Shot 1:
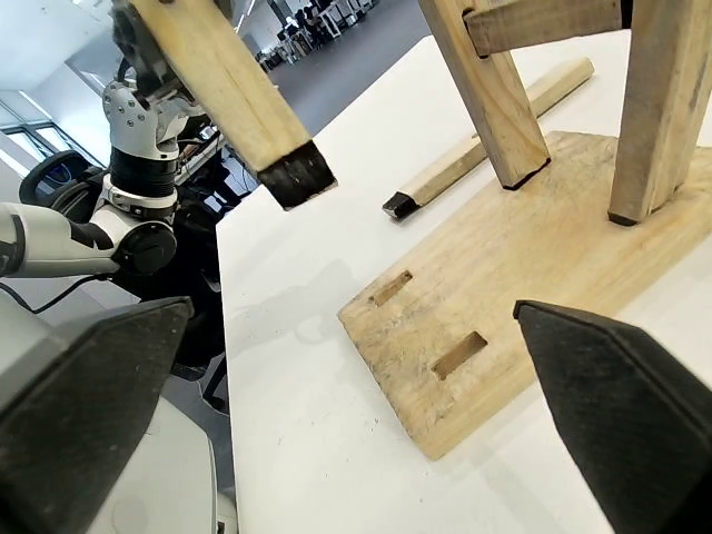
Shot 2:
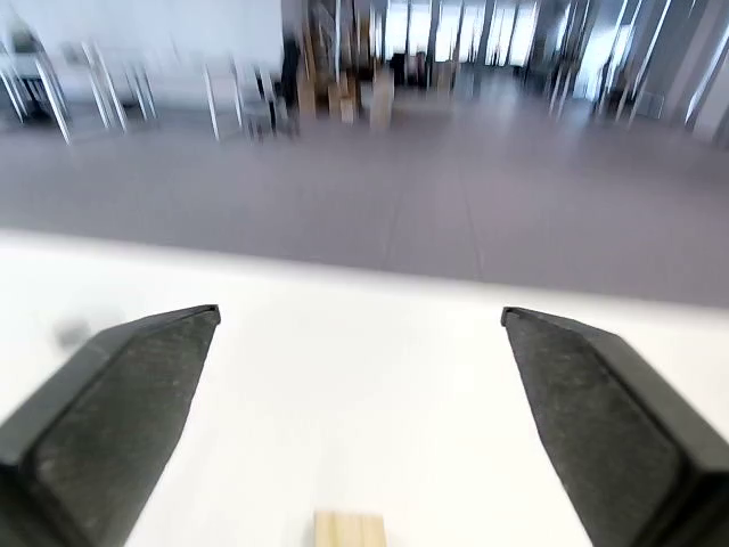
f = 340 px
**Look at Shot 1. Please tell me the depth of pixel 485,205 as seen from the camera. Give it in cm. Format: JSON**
{"value_cm": 26.6}

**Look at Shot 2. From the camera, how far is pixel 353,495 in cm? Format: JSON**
{"value_cm": 21.6}

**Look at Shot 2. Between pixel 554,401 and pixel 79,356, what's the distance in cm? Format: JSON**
{"value_cm": 9.4}

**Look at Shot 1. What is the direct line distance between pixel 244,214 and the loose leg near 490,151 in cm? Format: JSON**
{"value_cm": 59.8}

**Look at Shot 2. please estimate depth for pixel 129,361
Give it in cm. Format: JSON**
{"value_cm": 6.4}

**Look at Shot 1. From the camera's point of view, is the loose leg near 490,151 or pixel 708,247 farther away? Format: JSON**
{"value": "loose leg near 490,151"}

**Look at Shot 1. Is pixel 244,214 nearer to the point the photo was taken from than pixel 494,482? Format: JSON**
{"value": false}

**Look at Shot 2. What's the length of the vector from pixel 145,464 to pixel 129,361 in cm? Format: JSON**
{"value_cm": 2.1}

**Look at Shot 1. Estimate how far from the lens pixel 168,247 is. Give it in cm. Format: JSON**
{"value_cm": 40.9}

